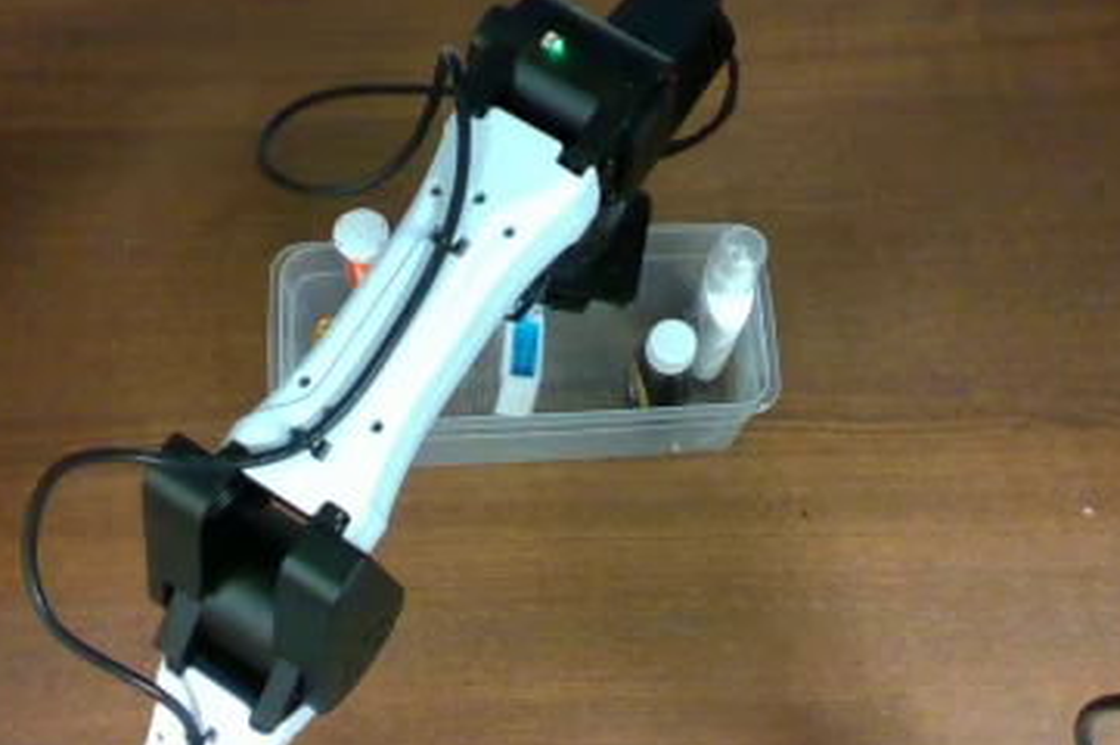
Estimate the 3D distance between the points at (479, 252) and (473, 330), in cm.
3.0
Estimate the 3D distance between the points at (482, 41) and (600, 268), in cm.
18.3
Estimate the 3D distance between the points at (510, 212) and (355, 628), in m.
0.171
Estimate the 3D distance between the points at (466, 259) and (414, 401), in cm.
5.8
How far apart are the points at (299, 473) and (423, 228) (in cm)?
10.6
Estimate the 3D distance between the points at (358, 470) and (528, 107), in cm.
15.7
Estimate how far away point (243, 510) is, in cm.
59.1
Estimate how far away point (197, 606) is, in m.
0.579
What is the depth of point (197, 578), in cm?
55.4
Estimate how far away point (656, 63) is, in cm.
55.8
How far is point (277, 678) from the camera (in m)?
0.572
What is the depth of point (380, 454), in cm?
52.7
